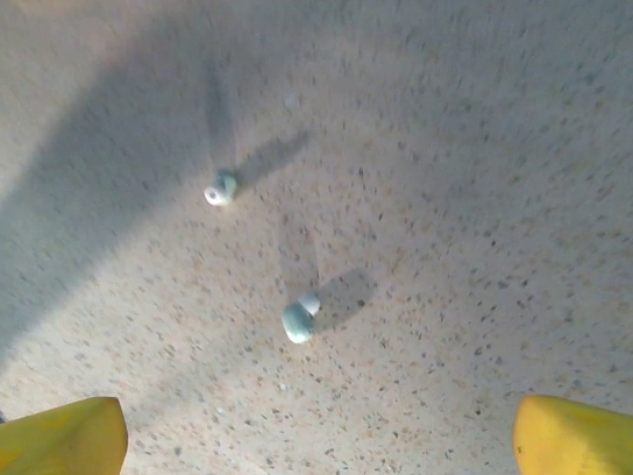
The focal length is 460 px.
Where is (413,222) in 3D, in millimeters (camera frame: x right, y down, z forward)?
(52, -8, 244)

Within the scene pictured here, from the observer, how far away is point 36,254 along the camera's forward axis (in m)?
0.340

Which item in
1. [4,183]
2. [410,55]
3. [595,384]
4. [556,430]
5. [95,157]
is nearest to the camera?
[556,430]

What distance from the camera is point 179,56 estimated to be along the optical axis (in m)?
0.338

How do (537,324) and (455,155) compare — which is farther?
(455,155)

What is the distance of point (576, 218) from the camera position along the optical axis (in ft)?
0.711

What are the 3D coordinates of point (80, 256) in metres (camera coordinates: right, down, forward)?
(-0.169, 0.014, 0.323)

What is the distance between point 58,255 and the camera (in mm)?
332

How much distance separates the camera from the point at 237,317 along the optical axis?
0.267m

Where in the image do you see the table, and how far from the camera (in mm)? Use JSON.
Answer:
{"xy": [496, 142], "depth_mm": 240}

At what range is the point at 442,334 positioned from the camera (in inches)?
8.83

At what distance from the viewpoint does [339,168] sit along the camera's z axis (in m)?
0.268

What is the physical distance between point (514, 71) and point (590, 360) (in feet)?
0.495

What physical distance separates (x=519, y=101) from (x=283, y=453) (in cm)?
22.3

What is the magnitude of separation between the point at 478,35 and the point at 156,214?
22.8 cm

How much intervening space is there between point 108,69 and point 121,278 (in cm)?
17.6

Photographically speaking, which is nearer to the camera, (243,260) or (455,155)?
(455,155)

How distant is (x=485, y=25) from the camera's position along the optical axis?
0.849ft
